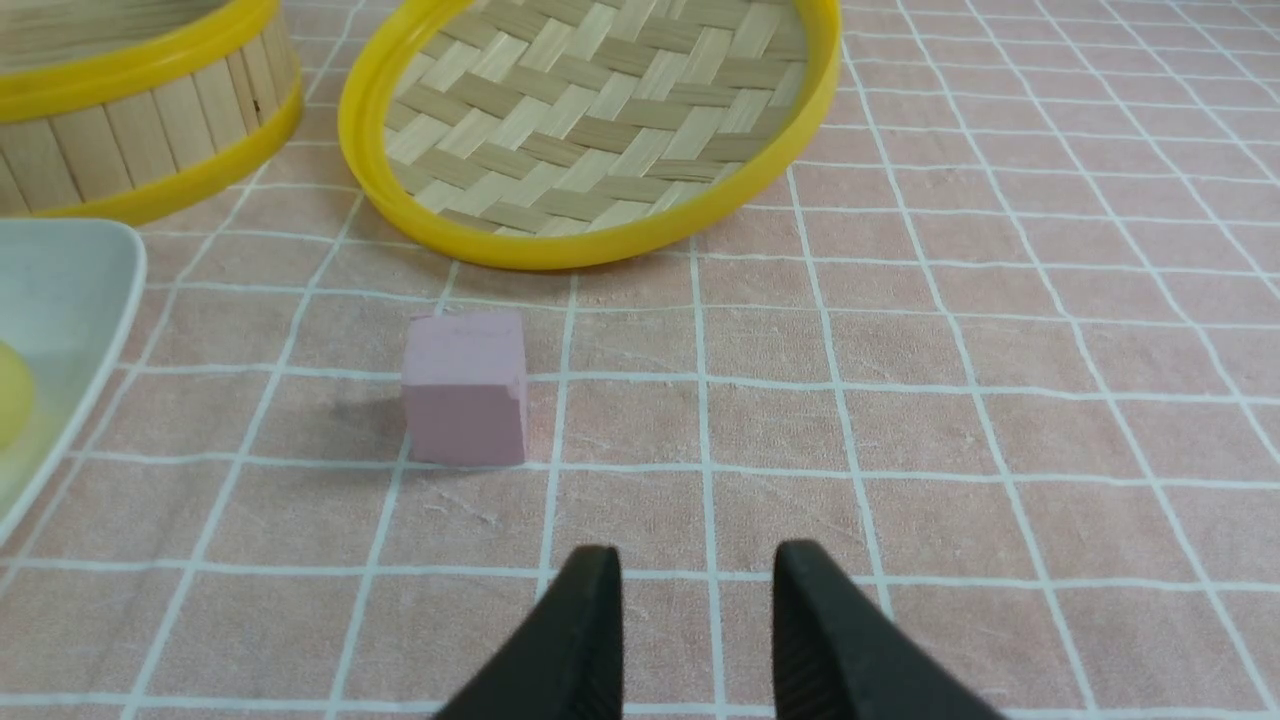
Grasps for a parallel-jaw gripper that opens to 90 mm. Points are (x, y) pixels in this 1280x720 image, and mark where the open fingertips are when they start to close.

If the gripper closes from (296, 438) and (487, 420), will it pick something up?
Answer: No

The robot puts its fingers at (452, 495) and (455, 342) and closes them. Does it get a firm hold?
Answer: Yes

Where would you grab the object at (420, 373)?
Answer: [[380, 415], [559, 407]]

